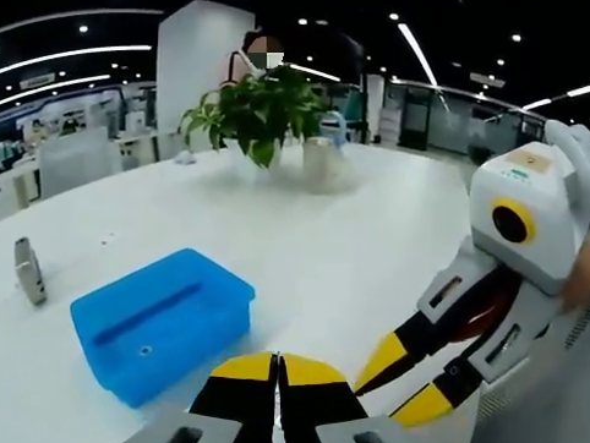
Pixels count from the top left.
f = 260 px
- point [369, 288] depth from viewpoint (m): 0.327
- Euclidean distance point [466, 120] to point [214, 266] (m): 5.971
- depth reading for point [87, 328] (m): 0.190
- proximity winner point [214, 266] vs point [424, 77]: point [214, 266]
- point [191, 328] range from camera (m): 0.246
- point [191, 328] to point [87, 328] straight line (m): 0.123
